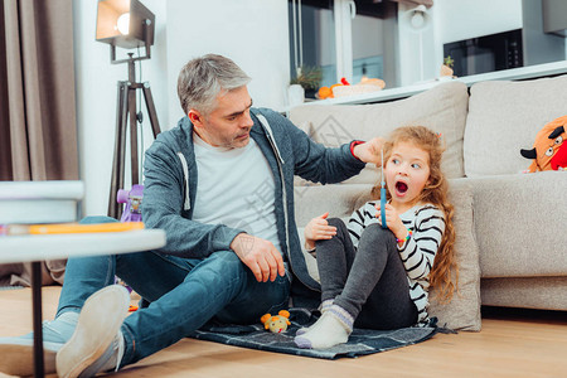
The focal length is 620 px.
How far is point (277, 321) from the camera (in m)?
1.765
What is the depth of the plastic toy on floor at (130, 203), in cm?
268.0
